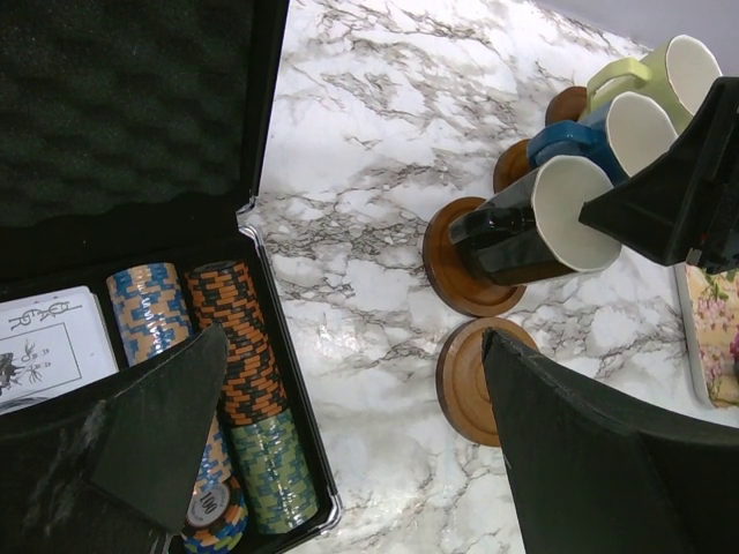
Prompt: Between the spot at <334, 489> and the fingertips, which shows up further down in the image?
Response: the spot at <334, 489>

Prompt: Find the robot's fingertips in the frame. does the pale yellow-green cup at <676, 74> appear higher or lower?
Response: higher

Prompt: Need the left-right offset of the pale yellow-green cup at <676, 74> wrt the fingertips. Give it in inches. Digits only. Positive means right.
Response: 10.6

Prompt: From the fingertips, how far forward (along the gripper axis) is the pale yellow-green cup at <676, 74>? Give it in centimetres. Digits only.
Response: 30.6

